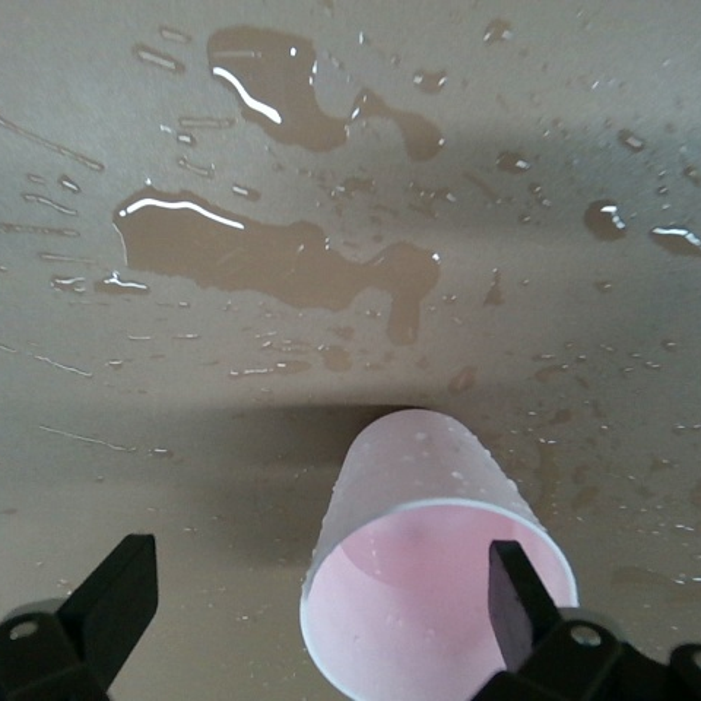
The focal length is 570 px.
* **TCP centering move for the pink cup:** Right 0.023 m, down 0.036 m
* **fingertips to the pink cup along approach axis:** 0.034 m
